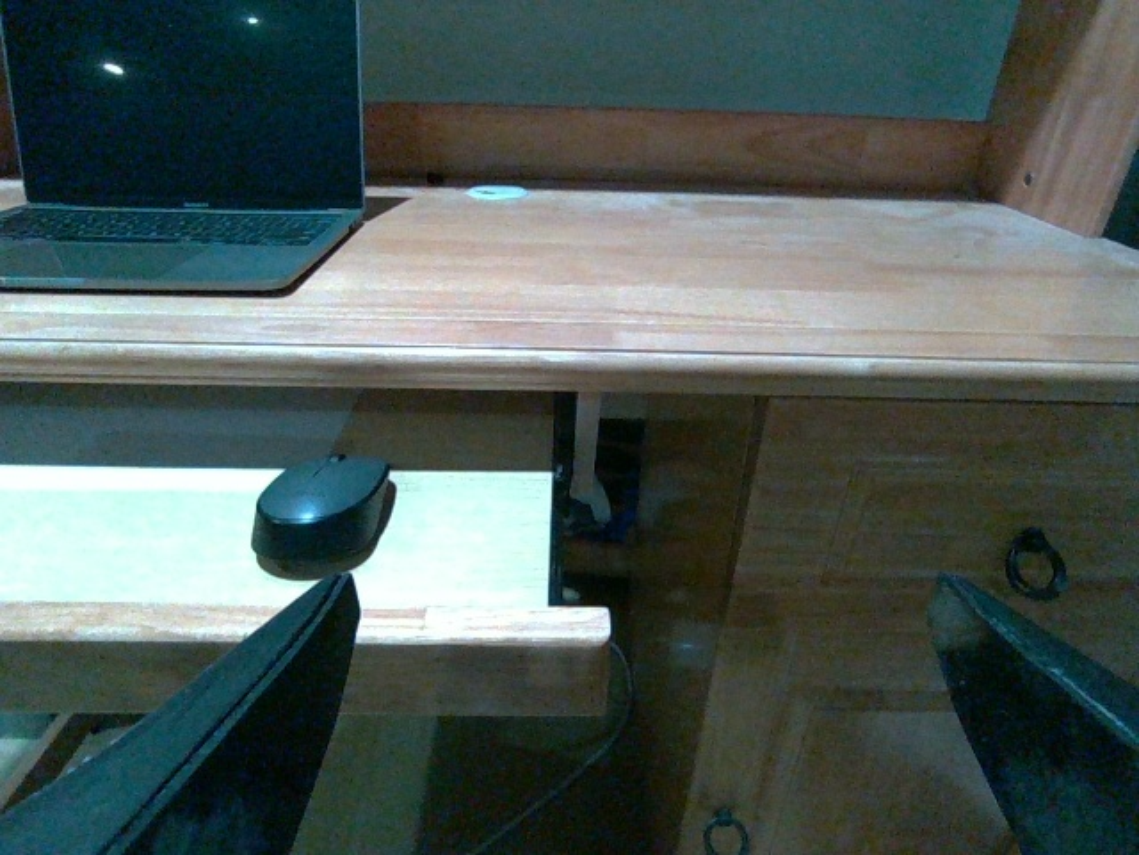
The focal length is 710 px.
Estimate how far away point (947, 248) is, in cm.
60.1
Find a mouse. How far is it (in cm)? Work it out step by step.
Position in the image: (317, 512)
Edges: (257, 507), (381, 507)
Apparent span = 381 − 257 = 124 px
Physical span ≈ 5.9 cm
Distance = focal length × physical span ÷ apparent span = 710 × 5.9 ÷ 124 = 33.8 cm
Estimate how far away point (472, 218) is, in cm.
65.0
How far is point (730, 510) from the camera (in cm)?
46.3
